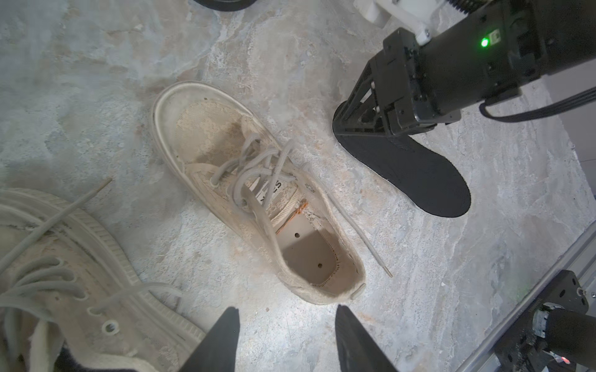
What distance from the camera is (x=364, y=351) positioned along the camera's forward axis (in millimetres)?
65

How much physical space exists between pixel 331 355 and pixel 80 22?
1.350ft

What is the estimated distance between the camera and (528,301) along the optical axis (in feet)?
1.057

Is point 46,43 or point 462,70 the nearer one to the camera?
point 462,70

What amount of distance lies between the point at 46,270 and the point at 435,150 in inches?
16.35

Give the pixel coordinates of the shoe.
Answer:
(258, 193)

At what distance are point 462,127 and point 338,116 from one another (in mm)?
224

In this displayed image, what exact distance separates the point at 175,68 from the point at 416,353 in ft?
1.396

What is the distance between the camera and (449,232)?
0.966 feet

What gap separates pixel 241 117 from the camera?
20.3 centimetres

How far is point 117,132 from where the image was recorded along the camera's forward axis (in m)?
0.202

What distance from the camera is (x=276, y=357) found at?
22.0cm

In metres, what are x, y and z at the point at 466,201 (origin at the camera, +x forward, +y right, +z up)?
(0.305, 0.261, -0.008)

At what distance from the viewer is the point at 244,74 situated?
239 mm

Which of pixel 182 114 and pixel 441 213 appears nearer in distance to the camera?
pixel 182 114

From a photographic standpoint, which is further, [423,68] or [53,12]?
[53,12]

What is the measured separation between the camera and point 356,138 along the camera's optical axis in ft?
0.875

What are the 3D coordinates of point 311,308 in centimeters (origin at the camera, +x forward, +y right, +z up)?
(23.5, 2.5, -12.0)
